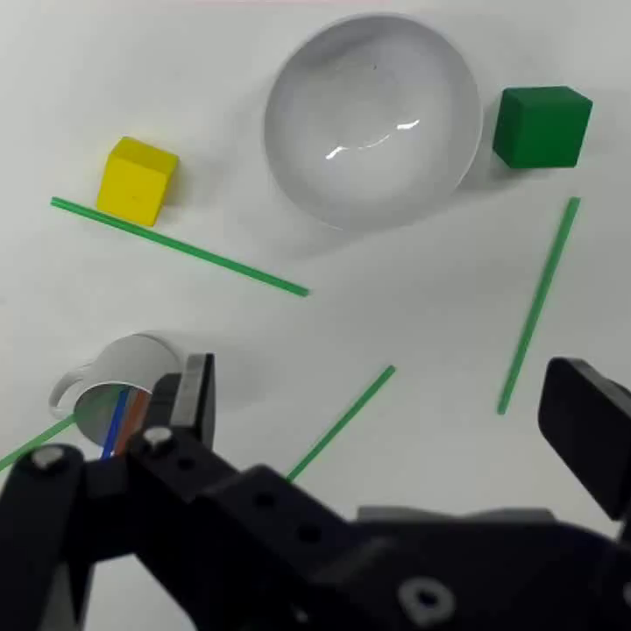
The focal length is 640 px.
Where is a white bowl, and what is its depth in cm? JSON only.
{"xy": [376, 122], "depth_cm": 49.8}
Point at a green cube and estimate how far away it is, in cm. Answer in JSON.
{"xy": [542, 128], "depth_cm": 46.1}
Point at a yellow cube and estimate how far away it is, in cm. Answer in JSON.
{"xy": [133, 187], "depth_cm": 49.3}
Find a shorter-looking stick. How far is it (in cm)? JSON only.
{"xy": [339, 423], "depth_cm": 68.0}
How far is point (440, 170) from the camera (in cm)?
48.3
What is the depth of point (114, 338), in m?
0.629
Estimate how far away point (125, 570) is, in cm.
81.2
